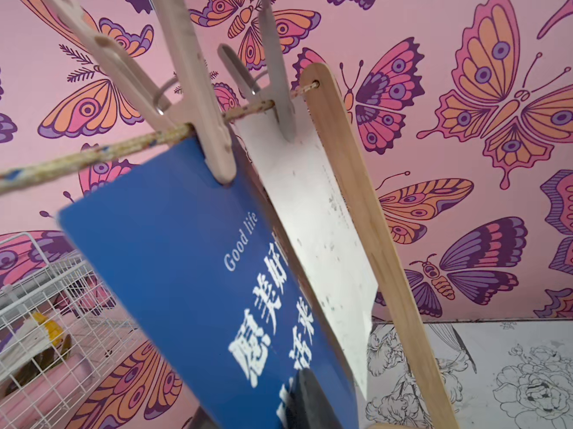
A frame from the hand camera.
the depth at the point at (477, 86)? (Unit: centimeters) 46.1 cm.
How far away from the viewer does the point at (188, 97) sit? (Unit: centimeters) 9.0 cm.
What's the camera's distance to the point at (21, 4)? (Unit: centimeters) 39.2 cm.
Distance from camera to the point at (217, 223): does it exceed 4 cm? Yep.
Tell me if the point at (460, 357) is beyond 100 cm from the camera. Nope.
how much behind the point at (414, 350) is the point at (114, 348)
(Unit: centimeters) 6.5 cm.
